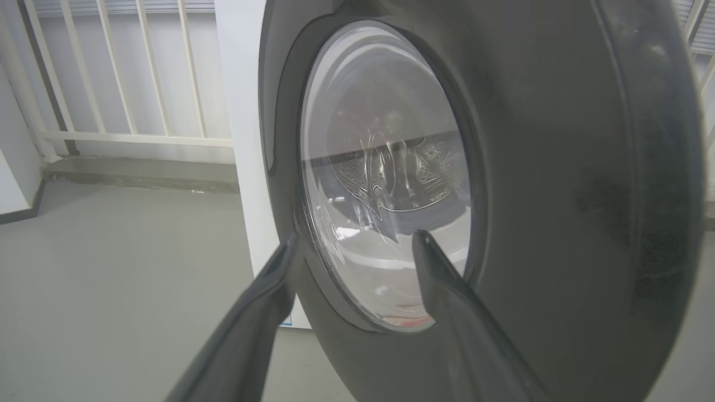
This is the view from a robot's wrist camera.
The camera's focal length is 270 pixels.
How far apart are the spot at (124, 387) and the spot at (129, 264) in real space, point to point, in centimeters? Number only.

42

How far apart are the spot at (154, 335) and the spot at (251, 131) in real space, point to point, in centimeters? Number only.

56

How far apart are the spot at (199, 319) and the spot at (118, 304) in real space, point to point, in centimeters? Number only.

25

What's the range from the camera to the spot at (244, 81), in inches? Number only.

16

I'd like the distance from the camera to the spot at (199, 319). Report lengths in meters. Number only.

0.65

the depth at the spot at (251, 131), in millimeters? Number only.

438

